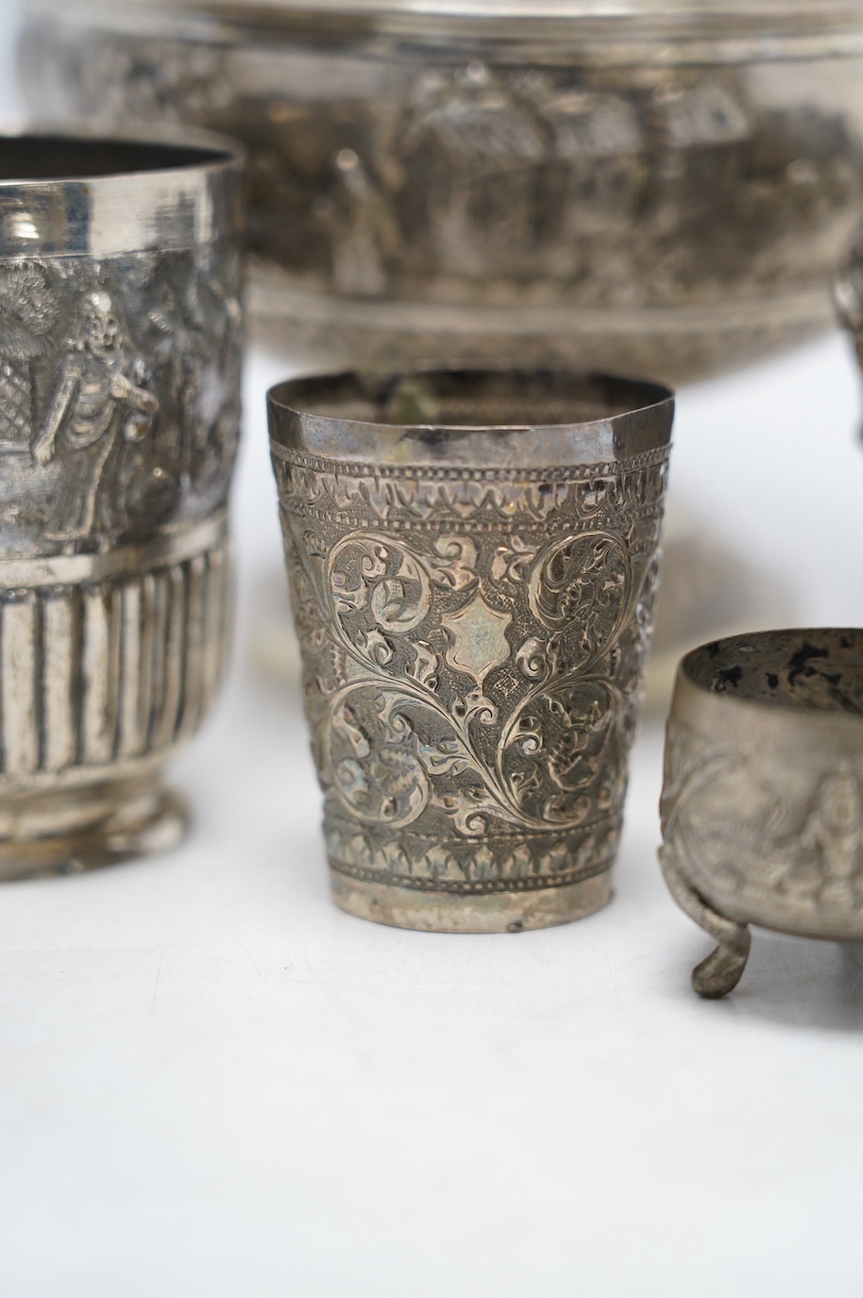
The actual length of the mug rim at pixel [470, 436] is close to 2.5 in.
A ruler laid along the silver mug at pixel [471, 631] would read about 3.6 in.
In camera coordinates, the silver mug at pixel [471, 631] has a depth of 18.8 in.
